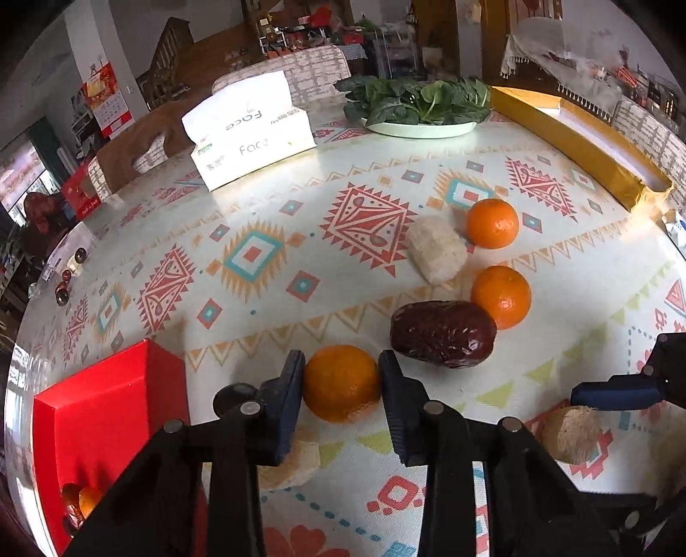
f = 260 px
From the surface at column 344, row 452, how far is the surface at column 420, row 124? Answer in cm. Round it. 32 cm.
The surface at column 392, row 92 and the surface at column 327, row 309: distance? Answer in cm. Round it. 28 cm.
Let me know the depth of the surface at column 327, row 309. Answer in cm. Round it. 16 cm.
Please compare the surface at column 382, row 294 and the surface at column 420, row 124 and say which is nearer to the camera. The surface at column 382, row 294.
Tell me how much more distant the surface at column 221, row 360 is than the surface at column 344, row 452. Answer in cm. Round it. 4 cm.
